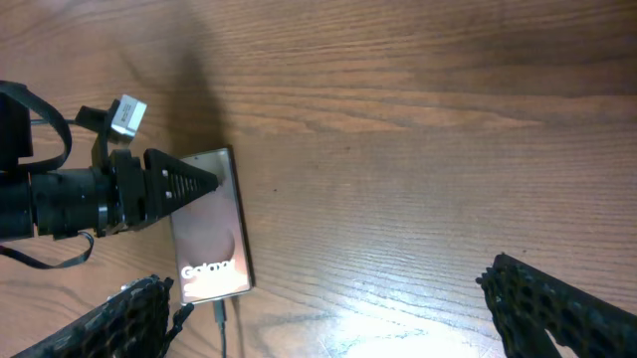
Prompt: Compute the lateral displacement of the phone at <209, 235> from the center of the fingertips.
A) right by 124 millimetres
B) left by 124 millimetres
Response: B) left by 124 millimetres

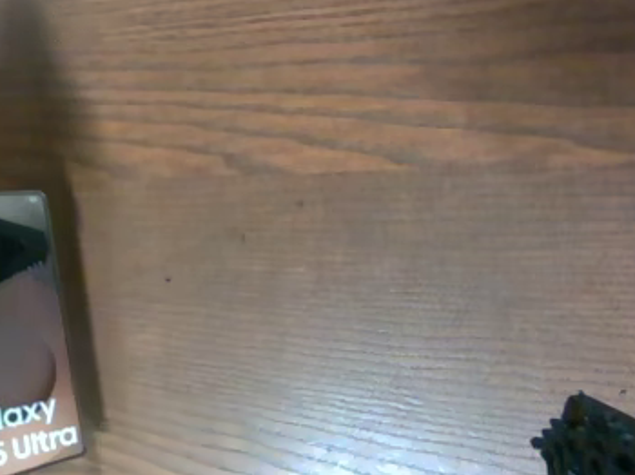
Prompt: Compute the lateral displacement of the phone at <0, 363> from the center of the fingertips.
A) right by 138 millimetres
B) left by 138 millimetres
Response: B) left by 138 millimetres

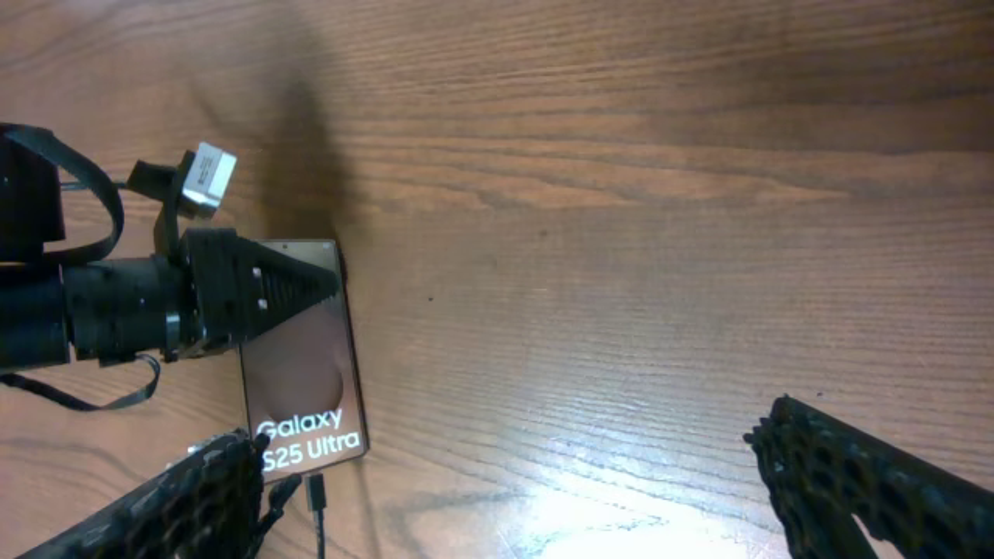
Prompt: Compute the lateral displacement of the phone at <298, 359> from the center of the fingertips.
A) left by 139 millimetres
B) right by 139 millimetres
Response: A) left by 139 millimetres

